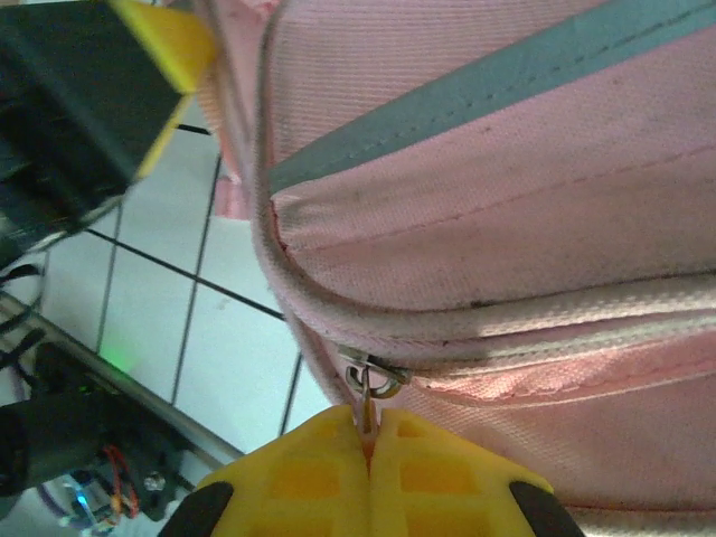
(1) I'm checking: pixel <231, 440> further than 0.5m from the camera? Return a boolean.
Solution: False
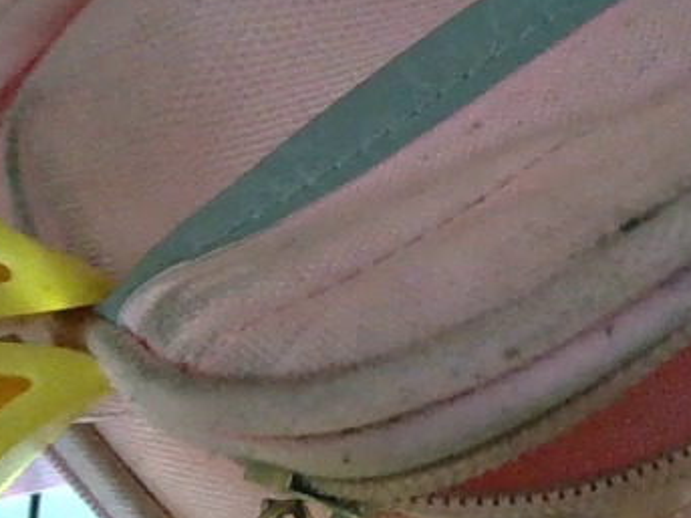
(2) I'm checking: pixel <242, 234> further than 0.05m from the camera? Return a boolean.
Solution: True
